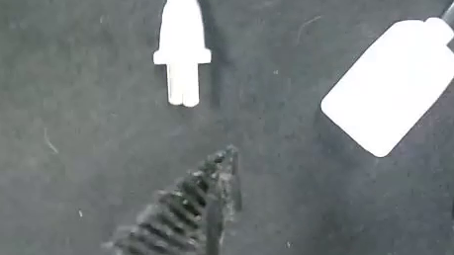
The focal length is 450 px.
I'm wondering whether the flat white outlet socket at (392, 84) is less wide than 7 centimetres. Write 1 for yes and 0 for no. 1
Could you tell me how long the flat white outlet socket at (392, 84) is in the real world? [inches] 2.4 inches
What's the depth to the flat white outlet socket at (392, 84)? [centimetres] 17.5 centimetres
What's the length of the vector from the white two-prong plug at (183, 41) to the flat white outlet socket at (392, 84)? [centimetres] 8.2 centimetres
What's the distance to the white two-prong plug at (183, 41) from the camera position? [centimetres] 17.0 centimetres
